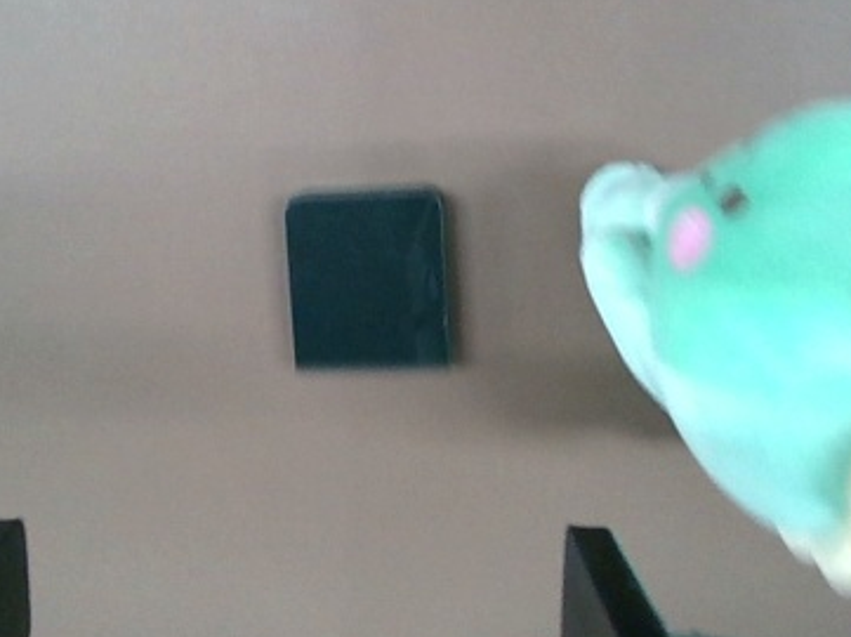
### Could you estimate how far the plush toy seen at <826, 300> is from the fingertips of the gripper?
roughly 5.8 in

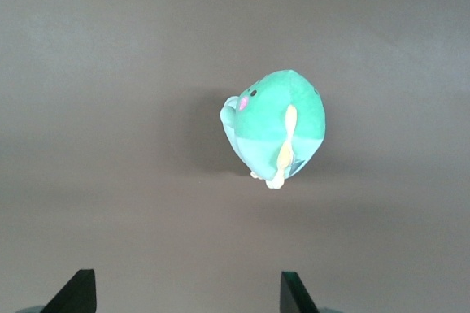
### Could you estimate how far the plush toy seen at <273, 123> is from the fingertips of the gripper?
roughly 8.2 in

